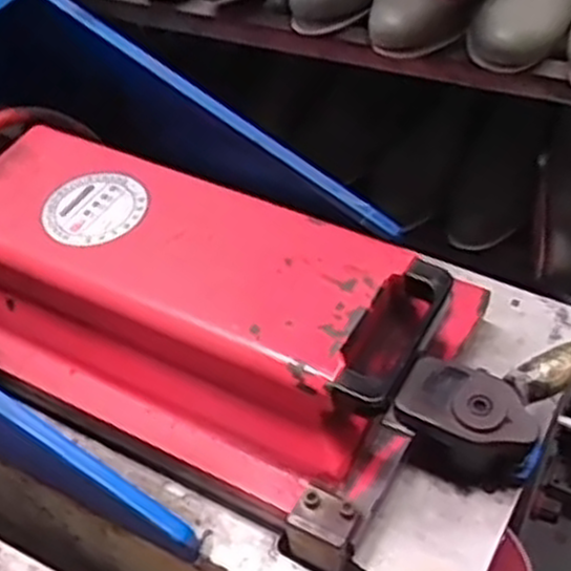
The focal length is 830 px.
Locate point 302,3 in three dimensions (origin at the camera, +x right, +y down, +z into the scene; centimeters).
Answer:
(1.7, -27.2, 80.0)

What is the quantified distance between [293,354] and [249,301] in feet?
0.215

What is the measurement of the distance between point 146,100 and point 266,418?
41.6 centimetres

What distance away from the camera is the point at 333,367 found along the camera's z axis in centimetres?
62.3

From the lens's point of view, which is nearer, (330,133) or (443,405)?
(443,405)

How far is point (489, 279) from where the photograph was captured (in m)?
0.831

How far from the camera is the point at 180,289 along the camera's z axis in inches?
27.12

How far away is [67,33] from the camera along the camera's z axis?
902 millimetres

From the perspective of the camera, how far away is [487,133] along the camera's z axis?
104.1 centimetres

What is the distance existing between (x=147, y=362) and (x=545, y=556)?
3.494 ft

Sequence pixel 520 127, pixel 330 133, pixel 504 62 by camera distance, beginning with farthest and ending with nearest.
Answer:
pixel 330 133, pixel 520 127, pixel 504 62

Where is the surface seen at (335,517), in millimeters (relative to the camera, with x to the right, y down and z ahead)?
(37, 173, 617)

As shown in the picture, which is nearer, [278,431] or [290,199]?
[278,431]

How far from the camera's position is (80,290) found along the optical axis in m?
0.700

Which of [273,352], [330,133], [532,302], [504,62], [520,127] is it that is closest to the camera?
[273,352]

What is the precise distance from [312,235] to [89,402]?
0.795 feet

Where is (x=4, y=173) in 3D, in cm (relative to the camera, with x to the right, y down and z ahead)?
(-27.1, -10.8, 80.5)

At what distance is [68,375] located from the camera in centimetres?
74.2

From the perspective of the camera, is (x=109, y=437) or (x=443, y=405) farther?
(x=109, y=437)

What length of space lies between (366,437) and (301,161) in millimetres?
316

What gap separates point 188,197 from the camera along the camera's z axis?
76.0cm

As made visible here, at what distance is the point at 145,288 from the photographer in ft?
2.272

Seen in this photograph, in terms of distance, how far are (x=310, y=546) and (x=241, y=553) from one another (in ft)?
0.215
